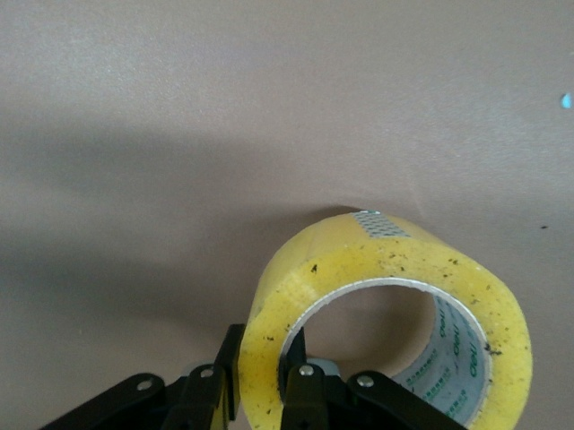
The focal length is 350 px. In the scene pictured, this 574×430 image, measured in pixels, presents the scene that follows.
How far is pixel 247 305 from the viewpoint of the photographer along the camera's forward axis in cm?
20.4

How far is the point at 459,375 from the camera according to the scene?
0.145 meters

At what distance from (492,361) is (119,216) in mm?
196

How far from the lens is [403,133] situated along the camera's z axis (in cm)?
18.2

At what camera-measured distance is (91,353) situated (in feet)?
0.713

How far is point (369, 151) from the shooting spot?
18.5cm

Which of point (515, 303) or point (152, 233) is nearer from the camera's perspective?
point (515, 303)

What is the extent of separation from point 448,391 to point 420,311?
5.1 centimetres

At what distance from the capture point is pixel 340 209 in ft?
0.626

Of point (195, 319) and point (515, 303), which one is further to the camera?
point (195, 319)

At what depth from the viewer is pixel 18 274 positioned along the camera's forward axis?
0.212 meters

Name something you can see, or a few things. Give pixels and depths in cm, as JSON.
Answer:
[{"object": "tape", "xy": [296, 296], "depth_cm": 12.2}]

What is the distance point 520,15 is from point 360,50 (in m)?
0.079

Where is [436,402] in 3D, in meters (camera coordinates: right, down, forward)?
(0.065, 0.082, 0.151)

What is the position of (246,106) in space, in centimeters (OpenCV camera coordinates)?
(-2.3, -5.9, 18.6)

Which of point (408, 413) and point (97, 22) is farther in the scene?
point (97, 22)

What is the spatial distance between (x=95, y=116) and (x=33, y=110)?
3.7 centimetres

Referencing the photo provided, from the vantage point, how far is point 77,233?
205 mm
